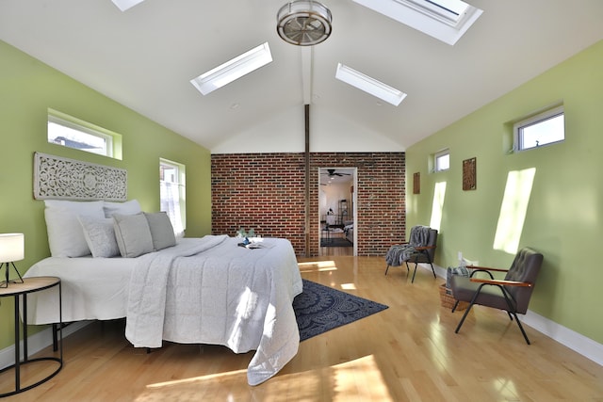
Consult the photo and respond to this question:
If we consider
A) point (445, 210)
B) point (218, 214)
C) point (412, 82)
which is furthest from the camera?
point (218, 214)

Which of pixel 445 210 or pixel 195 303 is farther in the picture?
pixel 445 210

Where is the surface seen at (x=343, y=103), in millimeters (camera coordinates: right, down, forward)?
(781, -1824, 5879)

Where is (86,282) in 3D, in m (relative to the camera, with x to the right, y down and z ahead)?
(-1.70, 0.65, 2.49)

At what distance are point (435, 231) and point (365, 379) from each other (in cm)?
335

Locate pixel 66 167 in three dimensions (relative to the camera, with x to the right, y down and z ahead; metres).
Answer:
(-2.15, -0.31, 2.89)

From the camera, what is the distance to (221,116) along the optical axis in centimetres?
539

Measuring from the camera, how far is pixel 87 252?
9.09 feet

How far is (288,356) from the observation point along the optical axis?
2.33m

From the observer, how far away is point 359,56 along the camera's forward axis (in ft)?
12.7

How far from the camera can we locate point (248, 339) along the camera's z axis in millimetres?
2326

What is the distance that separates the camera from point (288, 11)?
2.47 metres

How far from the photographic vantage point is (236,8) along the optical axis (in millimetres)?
2951

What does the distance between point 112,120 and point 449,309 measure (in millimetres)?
4348

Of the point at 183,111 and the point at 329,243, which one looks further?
the point at 329,243

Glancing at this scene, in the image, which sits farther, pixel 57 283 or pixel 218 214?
pixel 218 214

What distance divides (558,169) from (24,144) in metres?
4.44

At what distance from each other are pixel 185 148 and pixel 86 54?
9.41ft

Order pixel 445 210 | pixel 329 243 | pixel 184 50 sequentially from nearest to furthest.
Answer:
pixel 184 50
pixel 445 210
pixel 329 243

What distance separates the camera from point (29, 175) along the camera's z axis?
254 centimetres

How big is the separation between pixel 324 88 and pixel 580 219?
13.2 ft

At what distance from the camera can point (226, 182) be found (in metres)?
6.96

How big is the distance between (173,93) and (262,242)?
218cm
